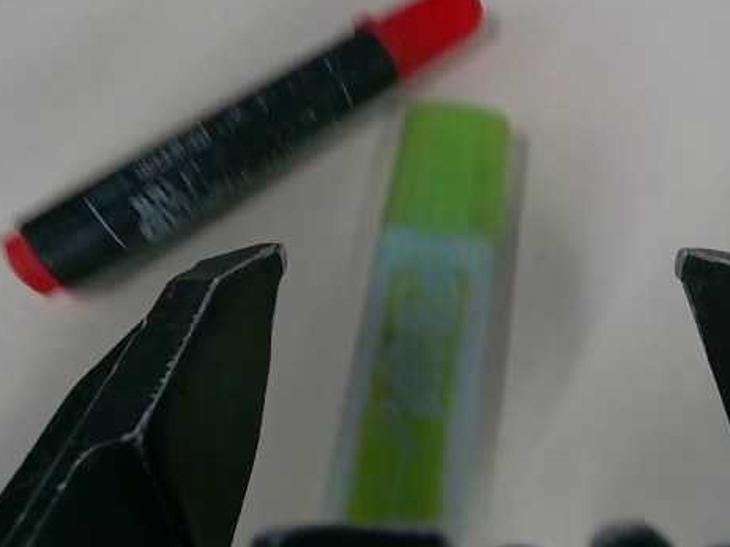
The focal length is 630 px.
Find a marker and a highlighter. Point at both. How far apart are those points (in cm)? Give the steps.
Marker: at (238, 141), depth ≈ 14.6 cm
Highlighter: at (420, 323), depth ≈ 13.0 cm
Gap across the image ≈ 5.8 cm
Depth gap = 14.6 - 13.0 = 1.6 cm
Straight-line distance = √(gap across the image² + depth gap²) = √(5.8² + 1.6²) = 6.0 cm
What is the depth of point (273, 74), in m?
0.153
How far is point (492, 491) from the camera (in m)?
0.121
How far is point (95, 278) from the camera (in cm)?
13.6
